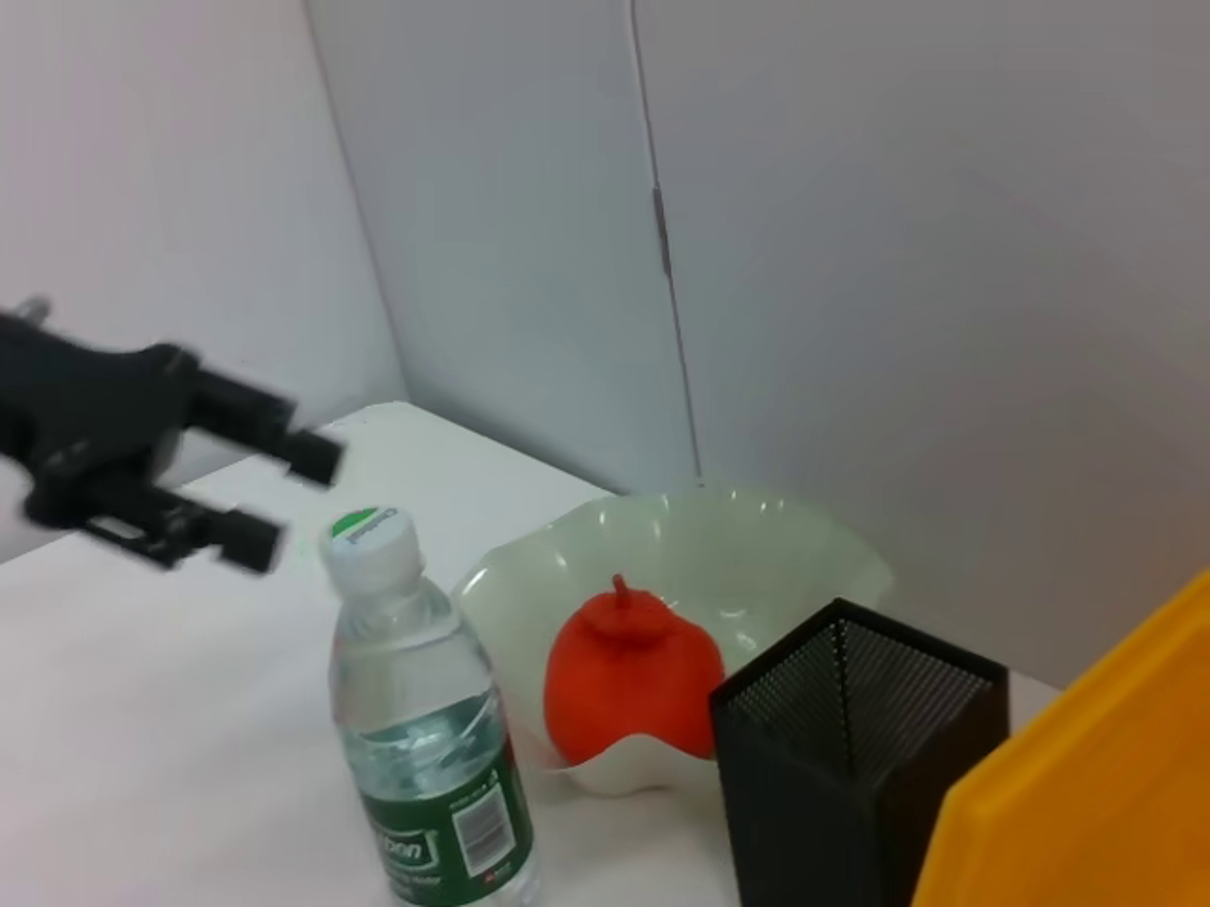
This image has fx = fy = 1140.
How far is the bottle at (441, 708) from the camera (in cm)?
40.4
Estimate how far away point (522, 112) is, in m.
0.675
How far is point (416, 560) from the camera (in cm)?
39.6
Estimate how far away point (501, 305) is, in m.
0.796
